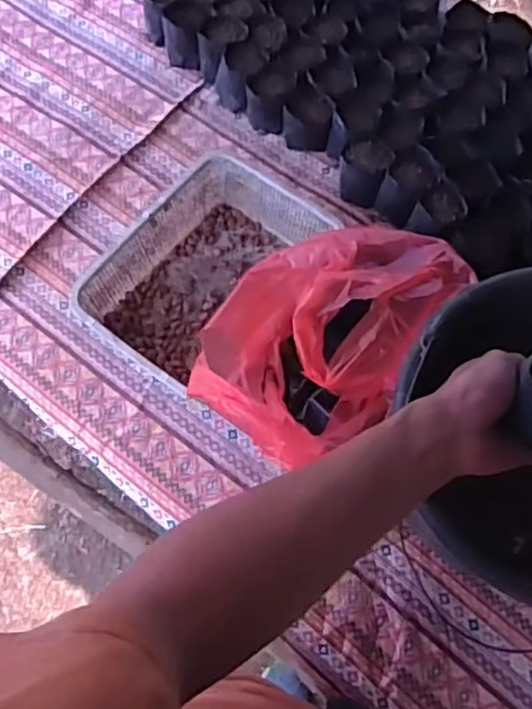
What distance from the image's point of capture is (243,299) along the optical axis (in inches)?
27.68

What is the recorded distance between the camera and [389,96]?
2.915ft

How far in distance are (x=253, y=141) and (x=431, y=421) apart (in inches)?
24.19

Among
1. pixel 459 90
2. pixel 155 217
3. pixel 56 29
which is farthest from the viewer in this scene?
pixel 56 29

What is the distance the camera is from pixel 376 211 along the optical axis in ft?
2.912

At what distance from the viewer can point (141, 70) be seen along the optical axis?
39.04 inches

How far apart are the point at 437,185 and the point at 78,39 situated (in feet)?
1.980

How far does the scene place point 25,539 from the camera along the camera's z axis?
1.491 metres

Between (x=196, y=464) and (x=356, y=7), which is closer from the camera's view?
(x=196, y=464)

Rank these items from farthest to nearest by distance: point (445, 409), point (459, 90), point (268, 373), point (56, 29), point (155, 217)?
point (56, 29) → point (459, 90) → point (155, 217) → point (268, 373) → point (445, 409)

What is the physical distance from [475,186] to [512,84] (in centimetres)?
19.0

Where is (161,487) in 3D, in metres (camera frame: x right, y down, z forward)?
(-0.120, 0.153, 0.739)

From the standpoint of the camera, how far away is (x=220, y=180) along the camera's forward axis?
863mm

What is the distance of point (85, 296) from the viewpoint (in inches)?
30.37

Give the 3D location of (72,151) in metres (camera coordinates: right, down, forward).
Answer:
(-0.275, -0.288, 0.927)

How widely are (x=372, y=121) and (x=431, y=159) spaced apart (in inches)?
3.75

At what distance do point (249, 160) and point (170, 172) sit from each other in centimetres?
11.4

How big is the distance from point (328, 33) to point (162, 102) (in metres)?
0.258

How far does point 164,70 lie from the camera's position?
3.241ft

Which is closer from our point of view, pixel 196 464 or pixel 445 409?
pixel 445 409

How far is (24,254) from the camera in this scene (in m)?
0.853

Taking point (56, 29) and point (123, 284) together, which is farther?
point (56, 29)

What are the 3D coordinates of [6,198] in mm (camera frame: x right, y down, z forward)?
(-356, -214, 893)
